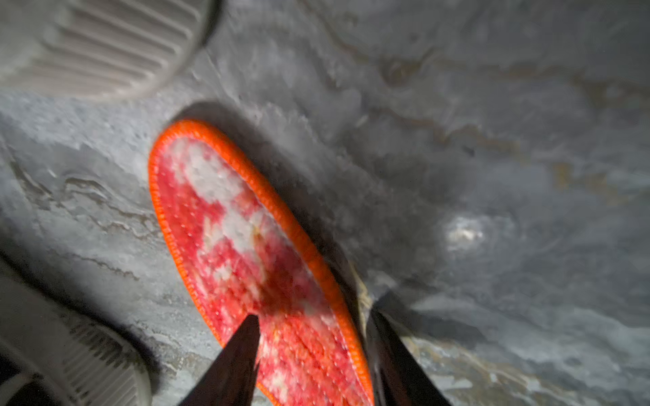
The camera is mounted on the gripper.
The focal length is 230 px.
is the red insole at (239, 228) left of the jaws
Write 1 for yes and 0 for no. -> 1
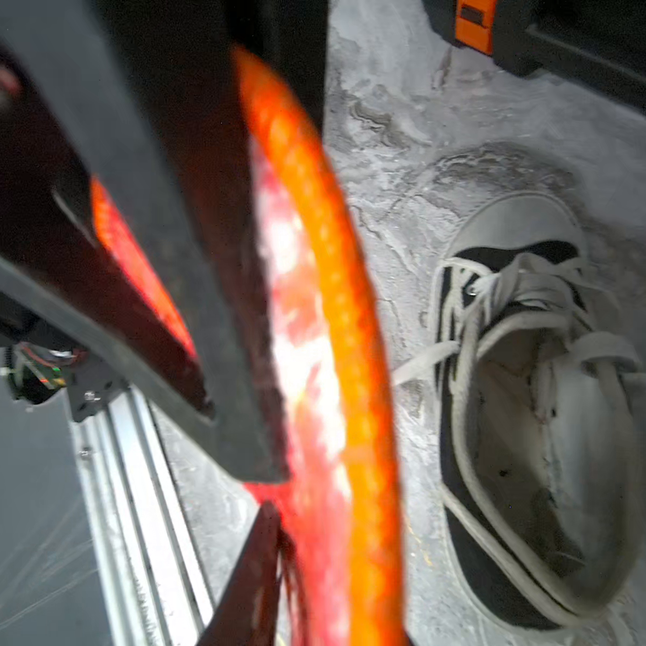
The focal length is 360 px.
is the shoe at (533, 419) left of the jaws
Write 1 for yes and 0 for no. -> 0
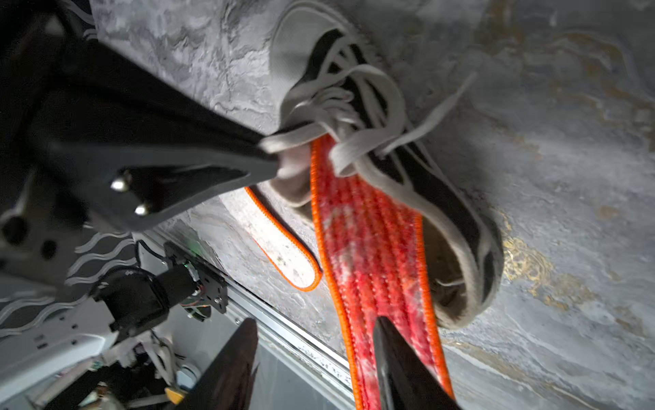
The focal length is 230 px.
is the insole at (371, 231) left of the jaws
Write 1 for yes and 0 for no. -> 0
